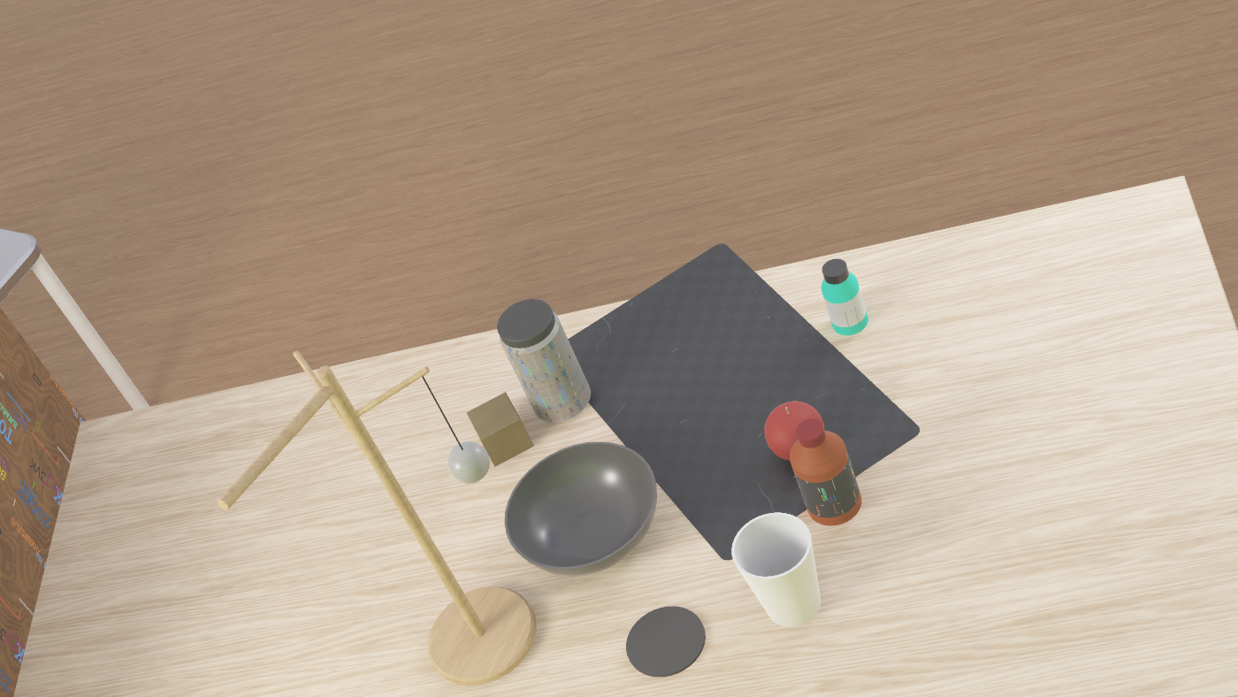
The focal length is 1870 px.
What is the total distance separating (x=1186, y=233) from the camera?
221.7 cm

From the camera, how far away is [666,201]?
352.7 cm

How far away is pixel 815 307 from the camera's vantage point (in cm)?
231.1

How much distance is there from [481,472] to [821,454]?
0.377 meters

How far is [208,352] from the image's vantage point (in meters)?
3.615

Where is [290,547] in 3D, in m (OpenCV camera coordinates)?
(-0.402, 0.243, 2.294)

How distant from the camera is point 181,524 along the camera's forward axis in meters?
2.375

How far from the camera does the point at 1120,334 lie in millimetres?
2142

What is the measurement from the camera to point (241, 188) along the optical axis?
12.941ft

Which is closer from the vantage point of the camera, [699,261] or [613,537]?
[613,537]

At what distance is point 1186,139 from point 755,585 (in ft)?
5.453

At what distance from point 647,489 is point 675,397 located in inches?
6.62

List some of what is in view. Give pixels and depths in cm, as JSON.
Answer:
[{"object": "coaster", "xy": [665, 641], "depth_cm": 203.1}, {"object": "bottle", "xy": [843, 298], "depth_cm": 221.7}]

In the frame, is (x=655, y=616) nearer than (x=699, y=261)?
Yes

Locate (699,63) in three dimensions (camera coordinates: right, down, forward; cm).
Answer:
(16.2, -57.6, 378.2)

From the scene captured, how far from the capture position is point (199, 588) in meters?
2.291

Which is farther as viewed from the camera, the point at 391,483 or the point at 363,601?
the point at 363,601

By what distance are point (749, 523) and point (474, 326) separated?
154.1 centimetres
